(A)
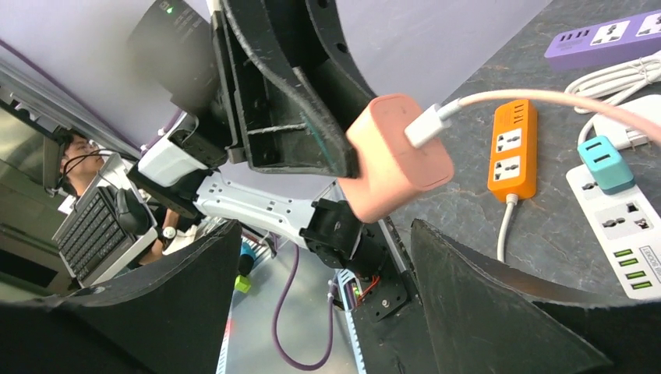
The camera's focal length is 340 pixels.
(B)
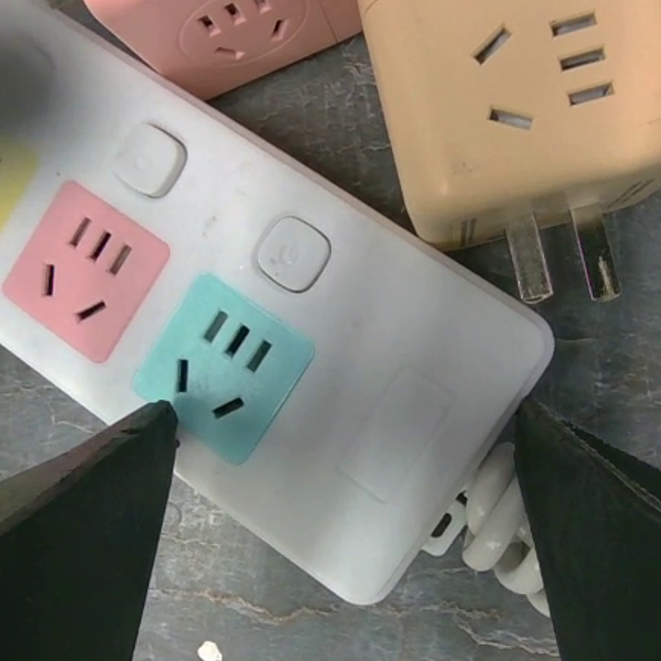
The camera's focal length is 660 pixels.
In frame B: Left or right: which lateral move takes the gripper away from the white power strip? right
